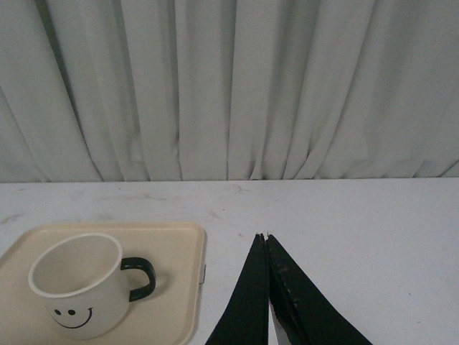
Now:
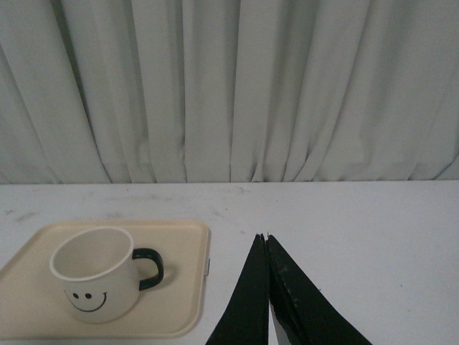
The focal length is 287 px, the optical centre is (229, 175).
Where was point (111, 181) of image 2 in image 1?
[102, 179]
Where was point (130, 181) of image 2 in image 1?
[123, 179]
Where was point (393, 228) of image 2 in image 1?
[398, 229]
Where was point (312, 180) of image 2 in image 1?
[313, 177]
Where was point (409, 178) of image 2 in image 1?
[414, 175]
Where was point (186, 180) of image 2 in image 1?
[181, 178]
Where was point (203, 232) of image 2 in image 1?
[198, 235]
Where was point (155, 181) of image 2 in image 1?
[148, 179]
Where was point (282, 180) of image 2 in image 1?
[281, 177]
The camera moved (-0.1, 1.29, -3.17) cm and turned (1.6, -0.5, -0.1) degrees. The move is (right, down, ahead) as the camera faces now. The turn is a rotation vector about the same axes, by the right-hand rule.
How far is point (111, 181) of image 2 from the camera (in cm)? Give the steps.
Match in image 1: (102, 179)
Lens distortion: small
Without the rotation = (102, 179) rotated by (-1.6, 0.5, 0.1) degrees = (105, 187)
Shift in x = 105 - 111 = -6 px, too small to triangulate
Depth by eye ≈ 67.2 cm
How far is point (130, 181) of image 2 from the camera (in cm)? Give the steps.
Match in image 1: (123, 179)
Lens distortion: small
Without the rotation = (123, 179) rotated by (-1.6, 0.5, 0.1) degrees = (126, 187)
Shift in y = 187 - 181 = 6 px, too small to triangulate
Depth by eye ≈ 67.1 cm
